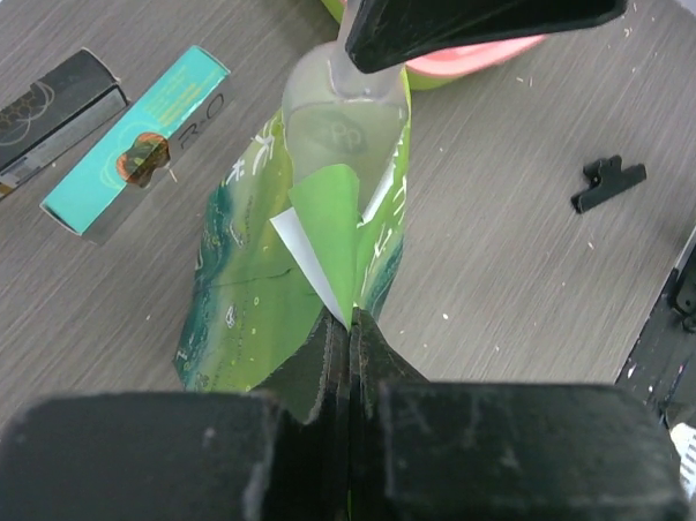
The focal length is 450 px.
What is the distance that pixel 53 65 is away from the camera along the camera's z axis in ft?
1.378

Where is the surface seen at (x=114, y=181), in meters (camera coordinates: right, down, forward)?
(-0.188, -0.064, 0.368)

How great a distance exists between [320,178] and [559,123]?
451 millimetres

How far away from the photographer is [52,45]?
42.3 centimetres

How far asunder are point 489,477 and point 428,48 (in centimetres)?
14.2

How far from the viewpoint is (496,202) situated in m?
0.473

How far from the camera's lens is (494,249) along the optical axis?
46.4 cm

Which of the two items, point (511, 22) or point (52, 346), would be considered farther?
point (52, 346)

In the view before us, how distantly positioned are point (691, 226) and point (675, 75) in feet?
0.627

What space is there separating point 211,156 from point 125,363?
20.2 cm

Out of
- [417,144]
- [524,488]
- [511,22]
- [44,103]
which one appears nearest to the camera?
[524,488]

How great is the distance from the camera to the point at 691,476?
1.504 feet

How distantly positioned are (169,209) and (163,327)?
10.8 centimetres

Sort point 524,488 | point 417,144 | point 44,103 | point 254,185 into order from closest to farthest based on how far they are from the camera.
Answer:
point 524,488, point 254,185, point 44,103, point 417,144

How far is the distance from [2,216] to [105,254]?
0.296 ft

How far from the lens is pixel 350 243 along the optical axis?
137 mm

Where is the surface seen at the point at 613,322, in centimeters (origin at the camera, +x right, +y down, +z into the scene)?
(28.4, 6.6, 47.5)

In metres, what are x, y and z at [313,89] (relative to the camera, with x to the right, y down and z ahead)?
(-0.014, -0.072, 0.190)

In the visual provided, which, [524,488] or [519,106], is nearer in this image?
[524,488]

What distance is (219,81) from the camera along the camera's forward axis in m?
0.396

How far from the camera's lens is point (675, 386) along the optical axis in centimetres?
47.2

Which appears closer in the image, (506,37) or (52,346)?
(506,37)

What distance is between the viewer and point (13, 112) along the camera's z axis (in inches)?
14.27
